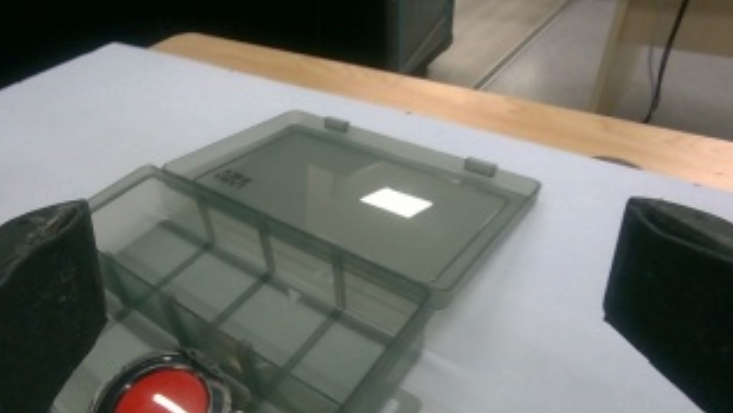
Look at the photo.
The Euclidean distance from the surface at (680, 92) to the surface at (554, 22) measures 1.15m.
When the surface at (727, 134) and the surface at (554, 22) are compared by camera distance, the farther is the surface at (554, 22).
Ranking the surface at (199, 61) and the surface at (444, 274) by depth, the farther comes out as the surface at (199, 61).
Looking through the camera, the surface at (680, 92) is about 1.66m away.
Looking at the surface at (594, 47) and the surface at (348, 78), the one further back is the surface at (594, 47).
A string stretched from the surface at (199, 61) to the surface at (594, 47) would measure 2.24m.
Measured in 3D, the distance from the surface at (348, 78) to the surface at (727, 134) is 1.39m.
